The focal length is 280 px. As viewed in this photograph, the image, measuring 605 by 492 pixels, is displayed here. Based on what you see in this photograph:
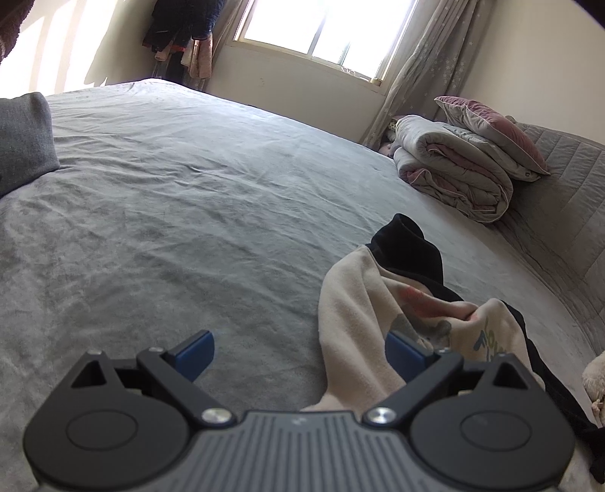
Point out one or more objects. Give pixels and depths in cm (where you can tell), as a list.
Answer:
- cream sweatshirt [359, 303]: 25.1 cm
- mauve pillow [495, 132]: 80.2 cm
- grey cushion [26, 140]
- rolled quilt [454, 170]: 92.6 cm
- wide bed [182, 196]: 33.1 cm

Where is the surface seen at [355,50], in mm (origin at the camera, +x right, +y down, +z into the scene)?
(512, -1946, 1968)

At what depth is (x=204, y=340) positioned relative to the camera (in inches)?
5.03

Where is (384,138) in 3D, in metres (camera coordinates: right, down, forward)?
(0.722, -1.071, 2.121)

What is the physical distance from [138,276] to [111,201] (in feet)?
0.436

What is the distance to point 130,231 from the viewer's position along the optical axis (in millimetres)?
241

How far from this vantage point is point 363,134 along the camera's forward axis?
225.7 cm

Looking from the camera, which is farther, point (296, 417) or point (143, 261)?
point (143, 261)

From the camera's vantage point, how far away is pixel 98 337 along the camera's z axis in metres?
0.147

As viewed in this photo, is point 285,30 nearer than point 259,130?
No

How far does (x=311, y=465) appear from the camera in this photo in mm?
43

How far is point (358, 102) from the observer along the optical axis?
2121 mm

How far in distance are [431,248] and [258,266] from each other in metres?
0.241

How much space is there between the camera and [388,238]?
0.371 m

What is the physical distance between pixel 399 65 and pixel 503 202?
1.745 m

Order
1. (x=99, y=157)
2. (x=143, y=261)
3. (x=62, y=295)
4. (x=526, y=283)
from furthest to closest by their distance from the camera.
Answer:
1. (x=526, y=283)
2. (x=99, y=157)
3. (x=143, y=261)
4. (x=62, y=295)

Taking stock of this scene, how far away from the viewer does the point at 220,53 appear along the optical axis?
1.904m

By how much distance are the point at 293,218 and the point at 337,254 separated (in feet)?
0.275
